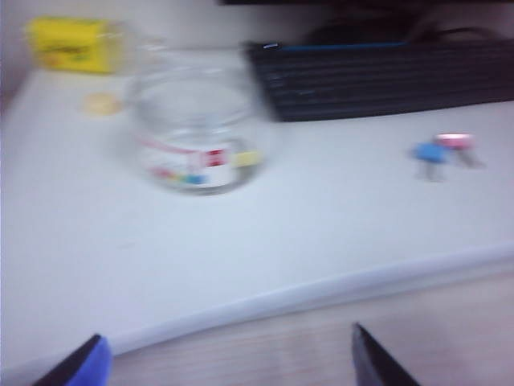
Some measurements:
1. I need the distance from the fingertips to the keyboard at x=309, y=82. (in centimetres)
35.4 cm
